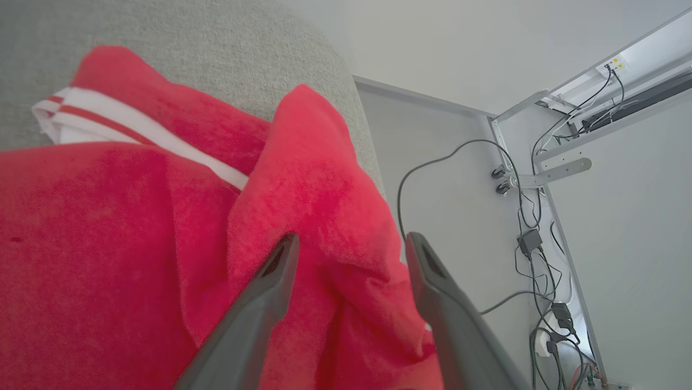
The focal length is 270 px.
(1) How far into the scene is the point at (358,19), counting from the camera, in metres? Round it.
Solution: 0.52
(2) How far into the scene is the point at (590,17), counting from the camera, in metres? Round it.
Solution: 0.62
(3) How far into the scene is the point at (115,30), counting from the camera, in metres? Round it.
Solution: 0.17
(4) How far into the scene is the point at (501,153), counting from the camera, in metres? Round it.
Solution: 0.99
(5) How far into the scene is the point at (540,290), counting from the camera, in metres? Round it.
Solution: 0.86
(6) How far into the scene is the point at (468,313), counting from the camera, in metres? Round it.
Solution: 0.07
